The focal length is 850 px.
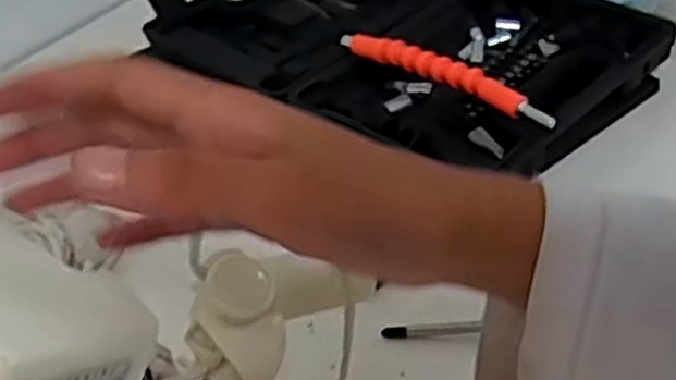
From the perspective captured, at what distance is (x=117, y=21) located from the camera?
2.235 feet

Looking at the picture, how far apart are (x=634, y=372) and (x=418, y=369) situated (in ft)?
0.493

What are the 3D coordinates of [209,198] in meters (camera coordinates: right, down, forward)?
(-0.034, 0.002, 0.247)

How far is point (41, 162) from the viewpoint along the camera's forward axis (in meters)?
0.308

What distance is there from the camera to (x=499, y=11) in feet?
2.052

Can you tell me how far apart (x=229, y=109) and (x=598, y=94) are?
0.978 feet

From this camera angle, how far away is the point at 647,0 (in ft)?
1.845

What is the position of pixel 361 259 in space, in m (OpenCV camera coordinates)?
(0.008, 0.021, 0.264)

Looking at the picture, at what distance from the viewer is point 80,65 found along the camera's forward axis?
0.917ft

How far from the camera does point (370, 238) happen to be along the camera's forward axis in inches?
10.29

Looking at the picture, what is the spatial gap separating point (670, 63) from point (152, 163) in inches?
16.66

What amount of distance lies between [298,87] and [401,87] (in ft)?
0.225

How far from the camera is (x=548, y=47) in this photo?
1.885 feet

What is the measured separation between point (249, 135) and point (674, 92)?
375 mm

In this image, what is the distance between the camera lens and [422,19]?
0.641m

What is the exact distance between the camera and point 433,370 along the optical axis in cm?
42.1

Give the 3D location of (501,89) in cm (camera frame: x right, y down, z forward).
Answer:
(9.7, -5.9, 49.8)
